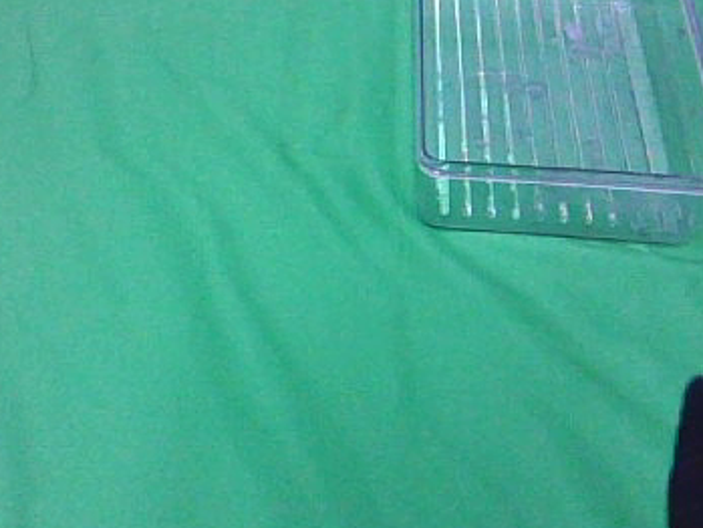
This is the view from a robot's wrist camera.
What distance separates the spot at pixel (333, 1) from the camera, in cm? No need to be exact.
55 centimeters
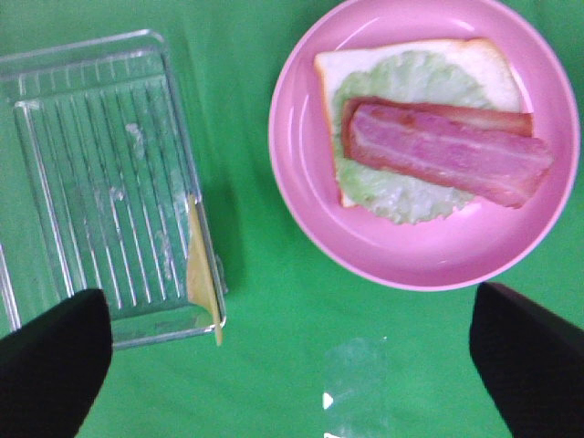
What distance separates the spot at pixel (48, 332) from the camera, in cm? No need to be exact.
9 centimeters
